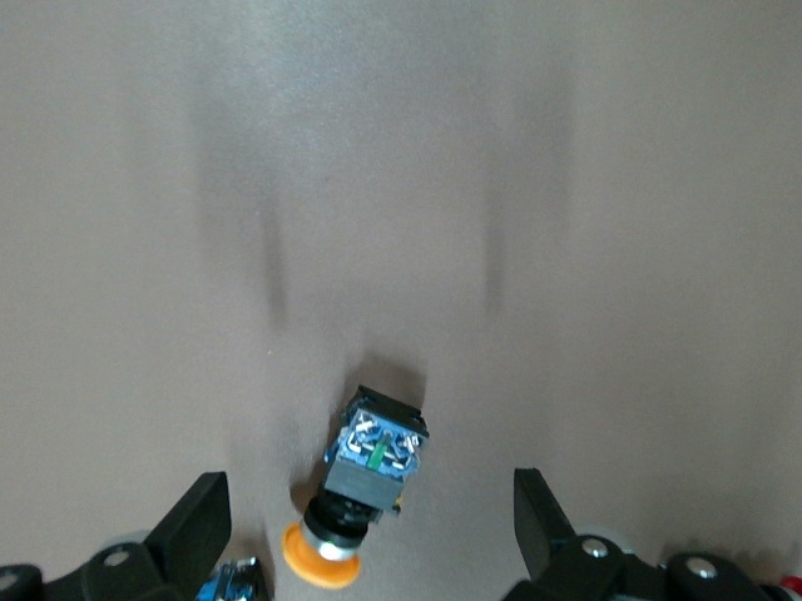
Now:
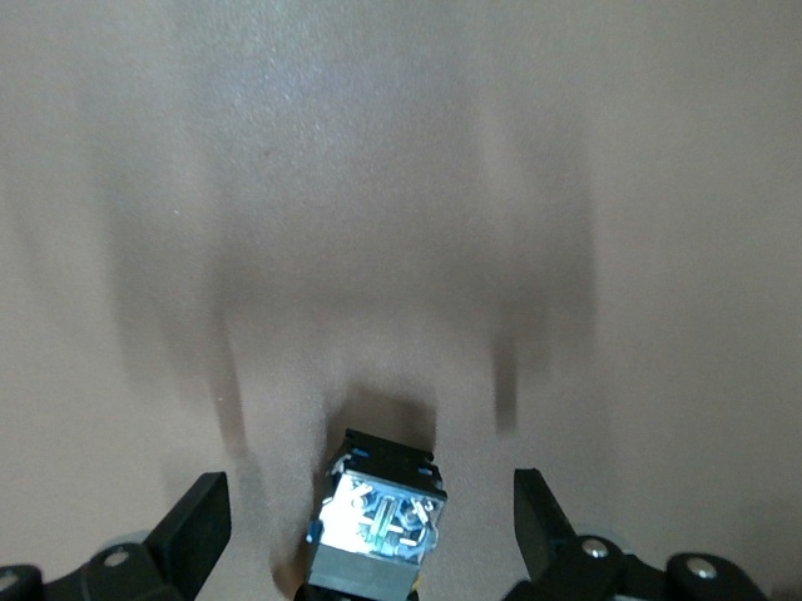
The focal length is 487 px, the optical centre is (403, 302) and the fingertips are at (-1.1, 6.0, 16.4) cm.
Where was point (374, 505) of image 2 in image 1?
[376, 435]
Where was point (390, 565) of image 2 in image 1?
[383, 480]
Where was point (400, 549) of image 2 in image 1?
[391, 470]
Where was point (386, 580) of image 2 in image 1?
[379, 491]
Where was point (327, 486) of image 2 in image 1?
[343, 421]
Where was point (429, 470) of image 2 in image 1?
[417, 419]
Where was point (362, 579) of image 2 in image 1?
[363, 488]
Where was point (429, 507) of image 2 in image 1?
[415, 442]
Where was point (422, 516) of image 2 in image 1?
[410, 448]
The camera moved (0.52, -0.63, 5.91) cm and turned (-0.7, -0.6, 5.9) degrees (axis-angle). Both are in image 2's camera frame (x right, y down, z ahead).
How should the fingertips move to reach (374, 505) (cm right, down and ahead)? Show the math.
Match in image 1: (376, 435)
Lens distortion: small
With the camera's turn undone = (376, 435) rotated by (0.7, 0.6, -5.9) degrees = (395, 430)
Disparity in y = 430 - 505 = -75 px
Pixels from centre = 430 - 302 = 128 px
Depth = (focal length * move down - pixels from centre * move ahead) / disparity = (487 * (-0.63) - 128 * 5.91) / (-75) = (-306.81 - 756.48) / (-75) = -1063.29 / (-75) = 14.2 cm
Right of the camera = (x - centre x) * depth / focal length = (374 - 403) * 14.2 / 487 = -0.8 cm
Down from the camera = (y - centre y) * depth / focal length = (505 - 302) * 14.2 / 487 = 5.9 cm
From the fingertips = (right, down, depth) - fingertips = (-0.8, 5.9, 14.2) - (-1.1, 6.0, 16.4) = (0.3, -0.1, -2.2) cm
Between the fingers? yes
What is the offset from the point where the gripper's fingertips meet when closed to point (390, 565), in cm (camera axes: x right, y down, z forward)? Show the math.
Match in image 1: (383, 480)
Lens distortion: small
With the camera's turn undone = (383, 480) rotated by (0.7, 0.6, -5.9) degrees = (406, 474)
Disparity in y = 474 - 565 = -91 px
Pixels from centre = 474 - 302 = 172 px
Depth = (focal length * move down - pixels from centre * move ahead) / disparity = (487 * (-0.63) - 172 * 5.91) / (-91) = (-306.81 - 1016.52) / (-91) = -1323.33 / (-91) = 14.5 cm
Right of the camera = (x - centre x) * depth / focal length = (390 - 403) * 14.5 / 487 = -0.4 cm
Down from the camera = (y - centre y) * depth / focal length = (565 - 302) * 14.5 / 487 = 7.8 cm
From the fingertips = (right, down, depth) - fingertips = (-0.4, 7.8, 14.5) - (-1.1, 6.0, 16.4) = (0.7, 1.8, -1.9) cm
Between the fingers? maybe
